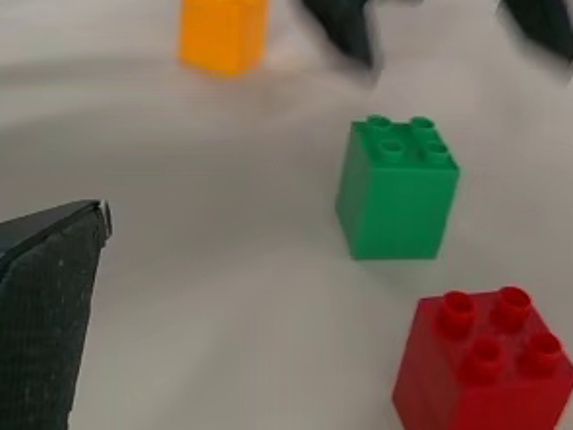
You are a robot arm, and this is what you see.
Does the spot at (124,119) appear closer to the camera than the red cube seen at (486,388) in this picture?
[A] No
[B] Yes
A
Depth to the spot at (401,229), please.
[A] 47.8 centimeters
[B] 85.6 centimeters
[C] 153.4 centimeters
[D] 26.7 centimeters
D
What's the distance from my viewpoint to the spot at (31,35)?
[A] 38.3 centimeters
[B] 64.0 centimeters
A
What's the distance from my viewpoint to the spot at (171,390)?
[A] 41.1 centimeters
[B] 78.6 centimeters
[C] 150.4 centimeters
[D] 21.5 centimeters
D
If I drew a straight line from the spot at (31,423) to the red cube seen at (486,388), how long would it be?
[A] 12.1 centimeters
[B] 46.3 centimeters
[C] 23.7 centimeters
A
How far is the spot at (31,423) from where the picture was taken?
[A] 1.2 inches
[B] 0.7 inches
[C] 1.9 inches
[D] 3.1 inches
D
